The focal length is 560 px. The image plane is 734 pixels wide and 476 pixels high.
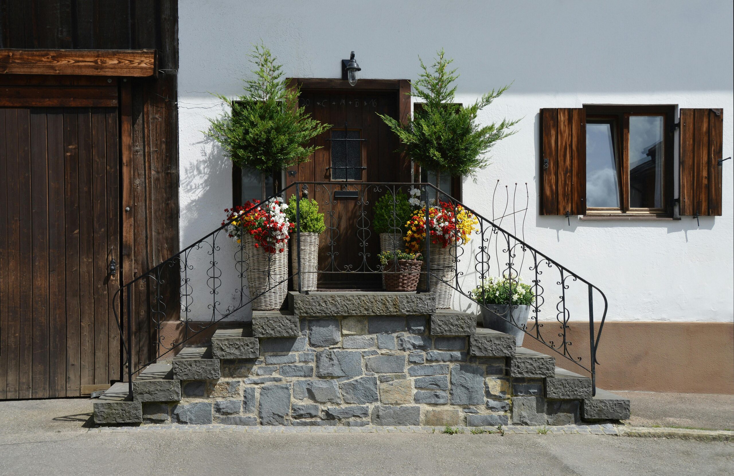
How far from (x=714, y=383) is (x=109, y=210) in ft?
20.3

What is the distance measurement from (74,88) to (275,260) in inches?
101

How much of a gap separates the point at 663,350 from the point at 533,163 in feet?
7.47

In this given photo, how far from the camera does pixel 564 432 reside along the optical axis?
4488 mm

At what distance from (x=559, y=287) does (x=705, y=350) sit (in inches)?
63.7

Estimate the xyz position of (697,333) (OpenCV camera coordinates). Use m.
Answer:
(3.34, 0.96, 5.67)

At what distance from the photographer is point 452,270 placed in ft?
16.8

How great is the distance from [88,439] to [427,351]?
8.69 ft

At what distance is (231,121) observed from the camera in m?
5.23

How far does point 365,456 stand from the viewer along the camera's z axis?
13.1ft

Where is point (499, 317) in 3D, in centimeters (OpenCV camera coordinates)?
(123, 74, 524)

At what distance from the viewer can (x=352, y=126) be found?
572 centimetres

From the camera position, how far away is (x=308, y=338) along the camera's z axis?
15.0 feet

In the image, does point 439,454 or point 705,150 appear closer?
point 439,454

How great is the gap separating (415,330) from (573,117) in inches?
112

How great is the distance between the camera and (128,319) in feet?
16.5

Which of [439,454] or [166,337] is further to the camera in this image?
[166,337]

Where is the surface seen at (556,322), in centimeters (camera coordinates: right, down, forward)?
(190, 84, 563)

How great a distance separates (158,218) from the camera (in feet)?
17.7

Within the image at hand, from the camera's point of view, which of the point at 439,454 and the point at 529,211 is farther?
the point at 529,211

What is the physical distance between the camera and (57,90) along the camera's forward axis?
525 cm
